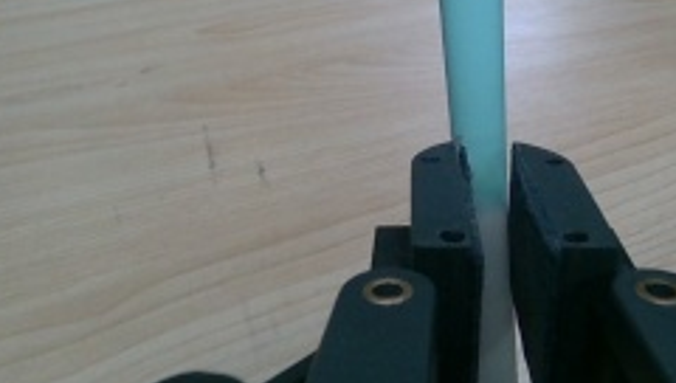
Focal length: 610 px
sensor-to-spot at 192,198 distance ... 285 millimeters
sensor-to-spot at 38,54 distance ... 356 millimeters
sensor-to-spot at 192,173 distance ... 295 millimeters
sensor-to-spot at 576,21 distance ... 364 millimeters
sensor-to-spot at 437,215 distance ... 83 millimeters
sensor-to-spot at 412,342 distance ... 63 millimeters
